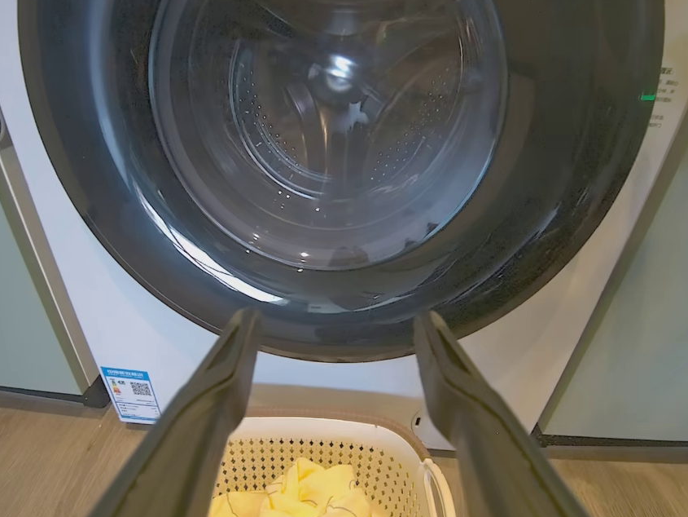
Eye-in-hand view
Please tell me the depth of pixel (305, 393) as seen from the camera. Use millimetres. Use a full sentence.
The z-distance from the camera to pixel (305, 393) is 524 mm.
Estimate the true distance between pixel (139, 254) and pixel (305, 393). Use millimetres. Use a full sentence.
The vector from pixel (139, 254) to pixel (305, 393) has a length of 272 mm.
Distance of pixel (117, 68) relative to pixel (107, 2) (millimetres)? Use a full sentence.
The real-world distance between pixel (107, 2) and pixel (117, 68) is approximately 48 mm.
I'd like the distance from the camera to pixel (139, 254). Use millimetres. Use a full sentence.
The range from the camera to pixel (139, 254) is 390 mm.
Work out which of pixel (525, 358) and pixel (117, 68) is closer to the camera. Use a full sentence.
Of pixel (525, 358) and pixel (117, 68), the lower depth value goes to pixel (117, 68).
